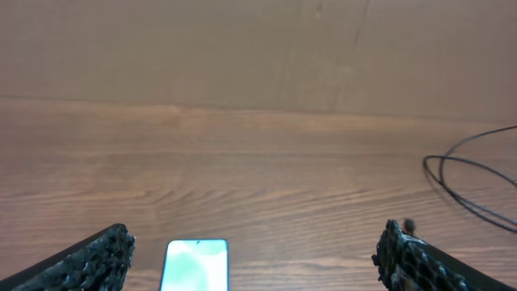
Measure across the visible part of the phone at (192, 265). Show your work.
Real size ≈ 7.5 cm
Edges: (164, 265), (228, 265)
Size in pixels = 228 − 164 = 64 px
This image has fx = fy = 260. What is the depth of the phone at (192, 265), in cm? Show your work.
Depth = focal length × real size ÷ size in pixels = 260 × 7.5 ÷ 64 = 30.5 cm
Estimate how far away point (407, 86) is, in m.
0.65
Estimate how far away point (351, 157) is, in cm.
52.9
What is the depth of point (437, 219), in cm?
42.9
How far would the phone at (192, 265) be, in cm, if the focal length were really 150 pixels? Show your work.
Depth = focal length × real size ÷ size in pixels = 150 × 7.5 ÷ 64 = 17.6 cm
